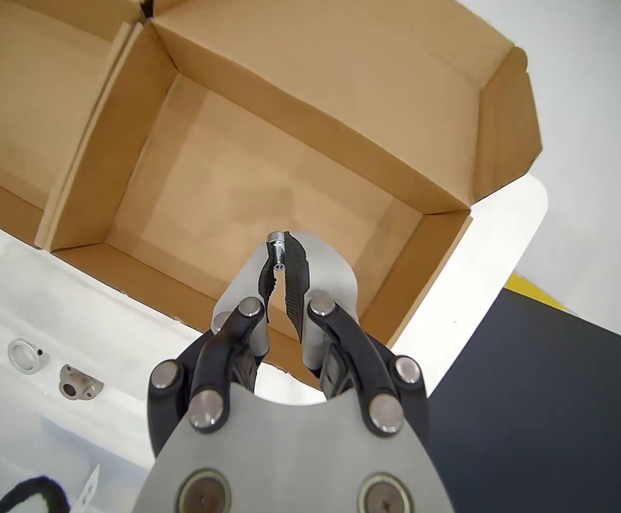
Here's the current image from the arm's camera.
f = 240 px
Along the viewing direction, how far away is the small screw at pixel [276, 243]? 12.6 cm from the camera.
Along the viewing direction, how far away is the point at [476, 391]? 71.4 cm from the camera.
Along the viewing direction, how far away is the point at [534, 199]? 28.2 cm from the camera.
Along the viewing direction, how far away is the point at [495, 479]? 56.7 cm from the camera.
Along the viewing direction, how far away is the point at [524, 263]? 108.1 cm from the camera.
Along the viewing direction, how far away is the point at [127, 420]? 29.7 cm from the camera.
